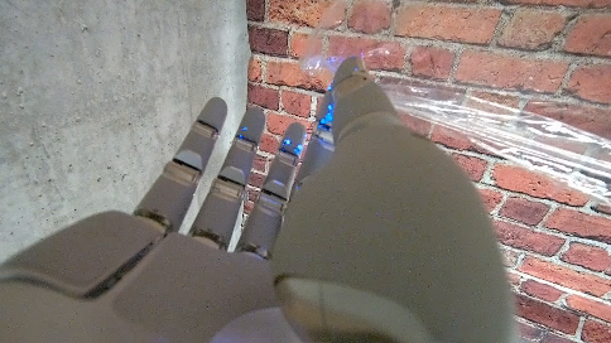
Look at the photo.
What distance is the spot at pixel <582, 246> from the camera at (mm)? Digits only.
716
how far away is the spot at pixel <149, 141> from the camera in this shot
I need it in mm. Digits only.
619
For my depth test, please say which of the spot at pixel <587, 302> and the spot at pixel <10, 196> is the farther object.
spot at pixel <587, 302>
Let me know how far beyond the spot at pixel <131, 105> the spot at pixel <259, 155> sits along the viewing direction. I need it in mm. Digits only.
356
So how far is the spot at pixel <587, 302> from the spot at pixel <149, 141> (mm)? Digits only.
1141
